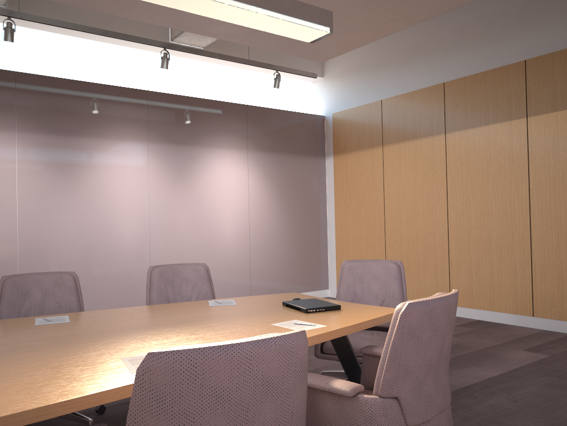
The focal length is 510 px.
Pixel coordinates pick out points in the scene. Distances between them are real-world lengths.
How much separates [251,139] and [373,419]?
241 inches

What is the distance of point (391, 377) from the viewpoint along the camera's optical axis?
6.12 feet

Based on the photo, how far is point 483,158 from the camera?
6200mm

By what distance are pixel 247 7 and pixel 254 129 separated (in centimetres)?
496

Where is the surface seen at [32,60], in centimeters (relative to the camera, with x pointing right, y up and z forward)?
(-305, 185, 617)

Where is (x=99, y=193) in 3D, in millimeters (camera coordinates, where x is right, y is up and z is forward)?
(-2277, 237, 6275)

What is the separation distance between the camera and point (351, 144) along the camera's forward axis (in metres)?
8.04

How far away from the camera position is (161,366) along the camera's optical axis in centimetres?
121

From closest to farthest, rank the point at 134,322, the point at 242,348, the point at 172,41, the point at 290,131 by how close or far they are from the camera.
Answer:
the point at 242,348, the point at 134,322, the point at 172,41, the point at 290,131

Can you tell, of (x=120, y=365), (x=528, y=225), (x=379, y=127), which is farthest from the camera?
(x=379, y=127)

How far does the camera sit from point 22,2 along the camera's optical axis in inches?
229

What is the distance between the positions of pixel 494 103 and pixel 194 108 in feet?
12.8

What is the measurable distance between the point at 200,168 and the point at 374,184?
2597 mm

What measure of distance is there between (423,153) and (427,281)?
5.71 feet

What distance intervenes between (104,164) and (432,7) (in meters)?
4.18

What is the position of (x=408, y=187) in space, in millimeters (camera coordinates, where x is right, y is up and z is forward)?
(1761, 357, 7121)

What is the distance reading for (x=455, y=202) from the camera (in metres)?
6.53

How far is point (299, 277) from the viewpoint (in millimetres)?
8119

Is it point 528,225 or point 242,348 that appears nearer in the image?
point 242,348

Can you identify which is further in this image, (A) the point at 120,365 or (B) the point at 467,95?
(B) the point at 467,95

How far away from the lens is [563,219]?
5.45m

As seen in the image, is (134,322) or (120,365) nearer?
(120,365)

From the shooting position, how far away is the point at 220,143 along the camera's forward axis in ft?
24.0
